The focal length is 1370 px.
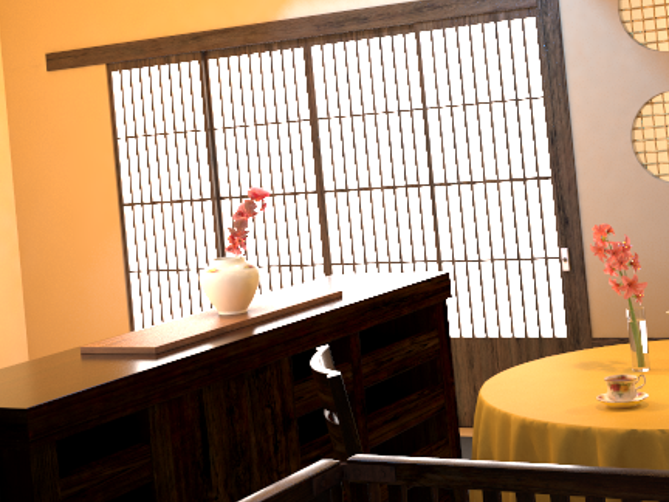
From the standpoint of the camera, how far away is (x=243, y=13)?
7.23 metres

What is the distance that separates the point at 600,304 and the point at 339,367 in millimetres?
2391

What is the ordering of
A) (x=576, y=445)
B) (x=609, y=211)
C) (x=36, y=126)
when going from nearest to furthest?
(x=576, y=445), (x=609, y=211), (x=36, y=126)

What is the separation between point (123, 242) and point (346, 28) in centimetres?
191

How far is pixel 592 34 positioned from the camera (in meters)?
6.27

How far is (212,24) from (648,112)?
2.47 m

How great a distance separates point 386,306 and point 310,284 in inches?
19.6

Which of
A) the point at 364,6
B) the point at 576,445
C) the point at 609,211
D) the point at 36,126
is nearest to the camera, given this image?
the point at 576,445

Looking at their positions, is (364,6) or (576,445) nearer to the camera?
(576,445)

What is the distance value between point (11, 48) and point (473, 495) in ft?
16.1

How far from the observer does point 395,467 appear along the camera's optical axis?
2.49 metres

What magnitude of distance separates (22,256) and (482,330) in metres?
2.87

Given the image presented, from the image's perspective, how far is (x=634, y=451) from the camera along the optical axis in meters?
3.61

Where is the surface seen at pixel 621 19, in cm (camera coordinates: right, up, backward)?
(131, 106, -621)

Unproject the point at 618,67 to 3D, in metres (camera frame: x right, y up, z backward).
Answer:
(1.30, 0.84, -6.23)

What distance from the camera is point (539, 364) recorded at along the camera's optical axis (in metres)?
4.57

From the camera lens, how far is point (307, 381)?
13.8 feet

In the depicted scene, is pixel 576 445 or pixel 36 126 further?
pixel 36 126

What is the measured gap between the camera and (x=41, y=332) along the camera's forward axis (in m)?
8.24

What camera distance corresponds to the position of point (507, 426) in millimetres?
3933

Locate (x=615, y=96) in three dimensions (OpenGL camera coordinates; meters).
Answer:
(1.29, 0.70, -6.25)

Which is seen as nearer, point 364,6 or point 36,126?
point 364,6

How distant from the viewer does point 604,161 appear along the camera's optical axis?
20.7ft
